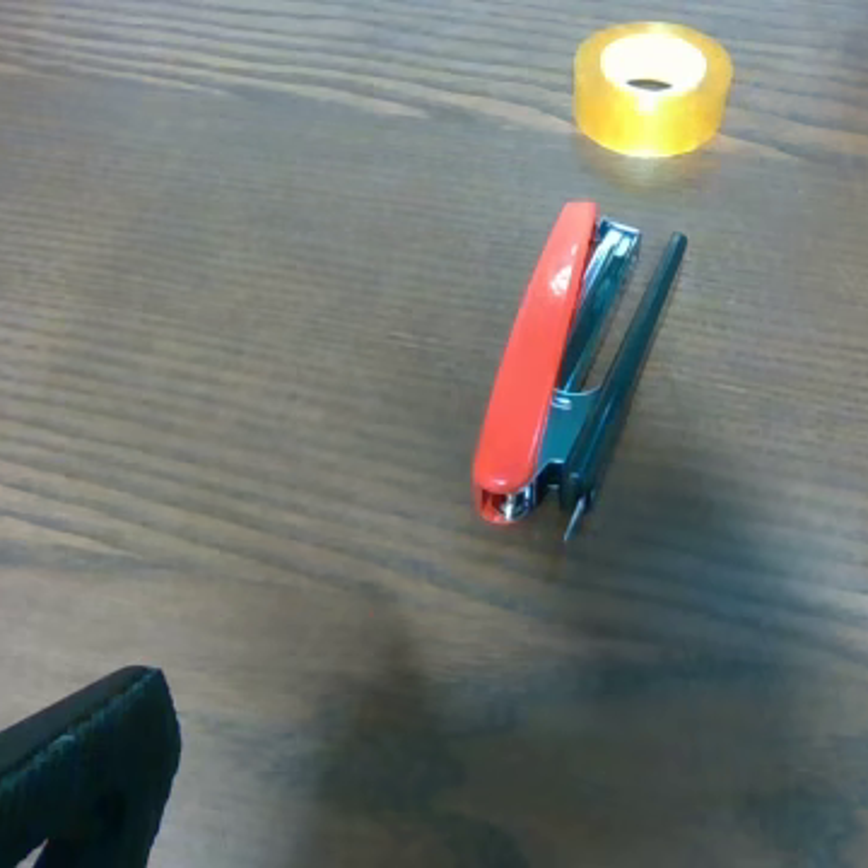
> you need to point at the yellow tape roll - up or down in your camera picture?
up
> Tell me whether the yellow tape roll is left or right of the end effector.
right
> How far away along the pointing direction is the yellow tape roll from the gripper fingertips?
0.243 m
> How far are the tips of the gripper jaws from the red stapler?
0.108 m
